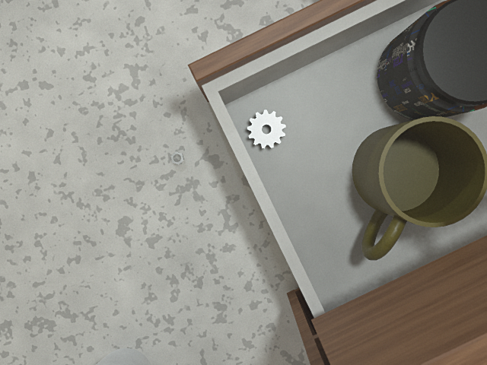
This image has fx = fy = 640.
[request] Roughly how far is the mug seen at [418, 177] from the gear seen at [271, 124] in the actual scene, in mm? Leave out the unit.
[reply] 128
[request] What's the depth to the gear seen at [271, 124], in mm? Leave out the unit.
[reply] 506
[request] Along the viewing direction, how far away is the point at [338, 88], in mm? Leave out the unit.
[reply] 521
